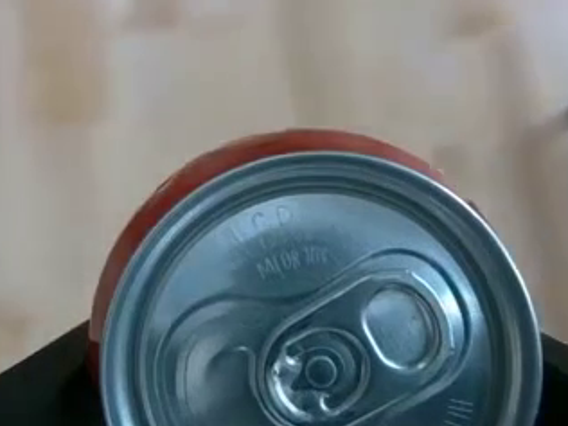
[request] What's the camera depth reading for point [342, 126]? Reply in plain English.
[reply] It's about 30.6 centimeters away.
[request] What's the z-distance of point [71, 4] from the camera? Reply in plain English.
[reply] 30.4 centimeters, roughly.
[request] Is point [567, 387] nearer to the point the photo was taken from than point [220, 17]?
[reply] yes
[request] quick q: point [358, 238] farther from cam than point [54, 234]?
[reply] no
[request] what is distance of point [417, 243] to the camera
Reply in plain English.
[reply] That's 7.7 centimeters.
